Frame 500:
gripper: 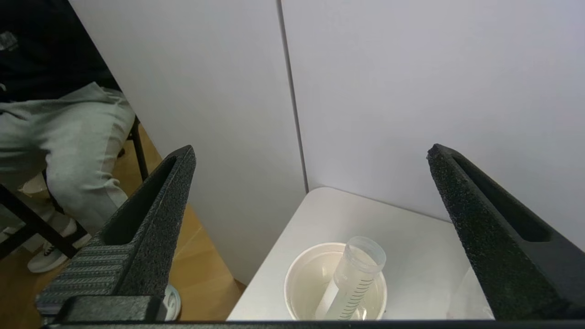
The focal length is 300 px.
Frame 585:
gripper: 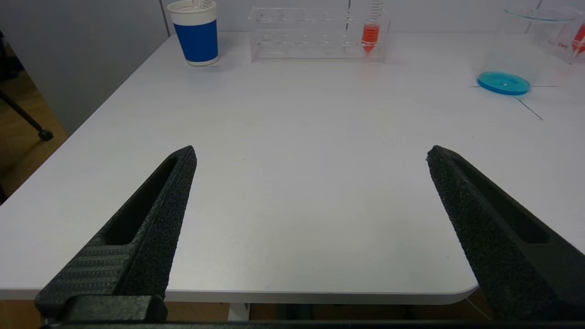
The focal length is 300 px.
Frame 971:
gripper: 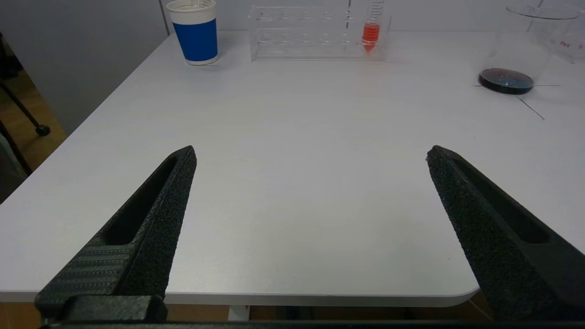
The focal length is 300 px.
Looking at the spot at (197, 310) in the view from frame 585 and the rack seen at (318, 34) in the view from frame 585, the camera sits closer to the spot at (197, 310) in the view from frame 585.
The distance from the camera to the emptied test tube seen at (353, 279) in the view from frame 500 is 24.9 cm.
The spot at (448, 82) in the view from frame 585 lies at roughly 46.4 cm from the camera.
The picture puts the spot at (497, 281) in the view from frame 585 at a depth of 7.7 cm.
